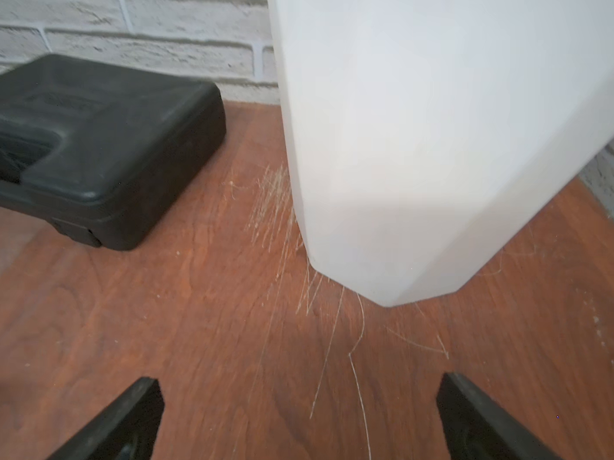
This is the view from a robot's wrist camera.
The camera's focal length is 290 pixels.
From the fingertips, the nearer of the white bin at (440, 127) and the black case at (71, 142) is the white bin.
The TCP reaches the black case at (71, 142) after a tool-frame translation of 186 mm left, 40 mm up and 170 mm forward.
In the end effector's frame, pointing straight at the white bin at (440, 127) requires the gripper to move up.
